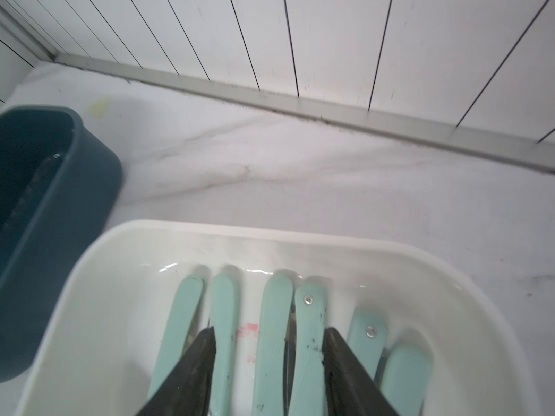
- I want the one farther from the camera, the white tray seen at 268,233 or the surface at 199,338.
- the white tray seen at 268,233
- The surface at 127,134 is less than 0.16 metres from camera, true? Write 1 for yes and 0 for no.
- 0
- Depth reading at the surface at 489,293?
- 0.156 metres
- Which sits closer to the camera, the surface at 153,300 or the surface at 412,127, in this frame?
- the surface at 153,300
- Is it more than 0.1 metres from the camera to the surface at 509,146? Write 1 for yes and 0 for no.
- 1
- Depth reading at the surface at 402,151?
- 0.207 metres
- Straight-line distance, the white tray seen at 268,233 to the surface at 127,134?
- 0.253 metres
